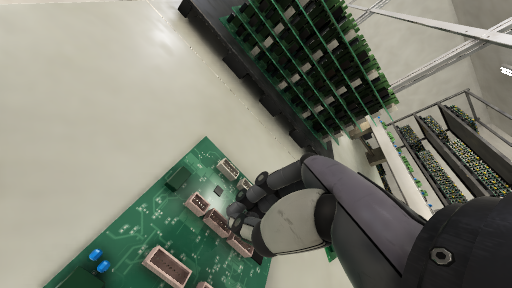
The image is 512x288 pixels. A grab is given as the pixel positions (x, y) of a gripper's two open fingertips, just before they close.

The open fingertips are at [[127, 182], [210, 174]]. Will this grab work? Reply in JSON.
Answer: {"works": true}

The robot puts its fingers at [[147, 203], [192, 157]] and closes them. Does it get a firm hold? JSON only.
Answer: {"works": true}

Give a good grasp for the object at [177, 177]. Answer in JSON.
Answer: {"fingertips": [[133, 193], [207, 171]]}

